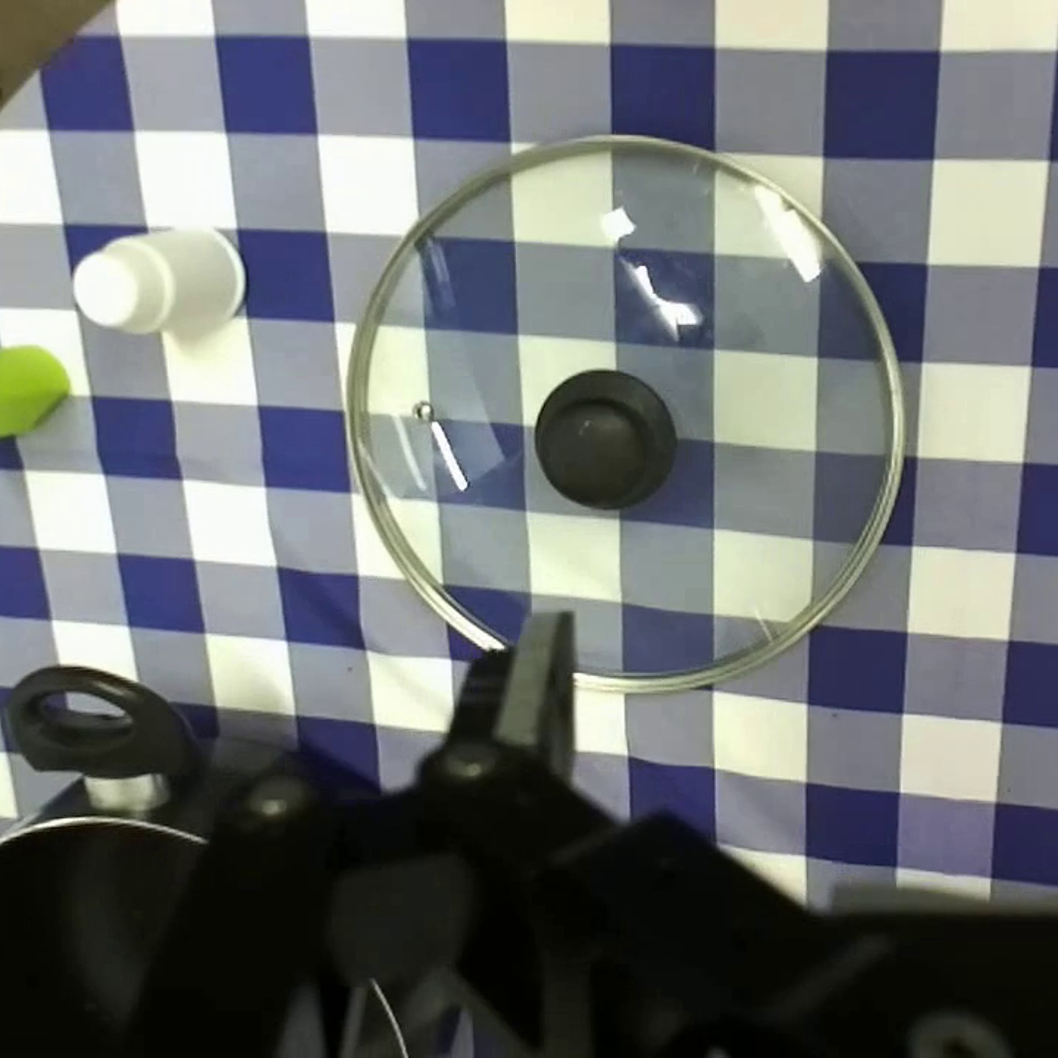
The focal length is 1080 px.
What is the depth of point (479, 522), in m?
0.504
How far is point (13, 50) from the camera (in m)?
1.230
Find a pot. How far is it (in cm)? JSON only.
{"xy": [44, 930], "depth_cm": 56.0}
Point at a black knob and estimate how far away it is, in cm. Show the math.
Location: (606, 423)
Edge pixels: (535, 440), (675, 440)
Size in pixels = 675 − 535 = 140 px
True size ≈ 5.6 cm
Distance = focal length × true size / size in pixels = 1080 × 5.6 / 140 = 43.2 cm
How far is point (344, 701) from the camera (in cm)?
54.6
